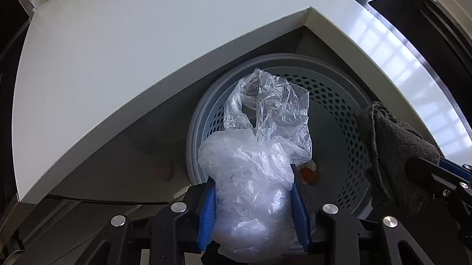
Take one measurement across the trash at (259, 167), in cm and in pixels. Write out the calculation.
Real size: about 5.3 cm
Opposite edges: (198, 154), (293, 175)
Size in the image = sqrt((293 - 198)^2 + (175 - 154)^2) = 97 px
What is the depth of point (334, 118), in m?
0.343
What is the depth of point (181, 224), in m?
0.071
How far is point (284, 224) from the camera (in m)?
0.095
